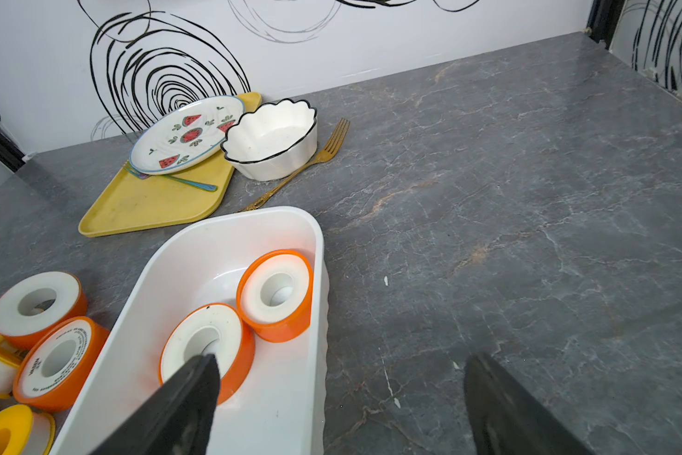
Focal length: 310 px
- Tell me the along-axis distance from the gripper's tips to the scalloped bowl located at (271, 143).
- 15.3 inches.
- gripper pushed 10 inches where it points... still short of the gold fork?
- Yes.
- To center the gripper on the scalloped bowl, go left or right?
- Left.
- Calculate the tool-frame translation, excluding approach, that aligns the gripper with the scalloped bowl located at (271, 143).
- 4.3 inches to the left / 2.4 inches down.
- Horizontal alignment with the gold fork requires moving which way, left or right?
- Left.
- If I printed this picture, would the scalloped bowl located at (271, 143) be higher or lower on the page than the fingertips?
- Higher.
